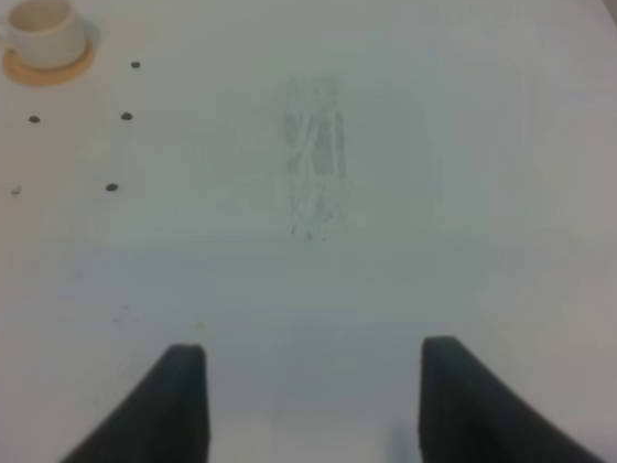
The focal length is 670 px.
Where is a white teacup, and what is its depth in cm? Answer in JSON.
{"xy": [45, 33], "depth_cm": 50.7}
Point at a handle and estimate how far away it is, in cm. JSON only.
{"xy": [1, 21], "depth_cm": 52.1}
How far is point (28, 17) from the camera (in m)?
0.54
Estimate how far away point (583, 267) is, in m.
0.41
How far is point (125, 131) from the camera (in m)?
0.50
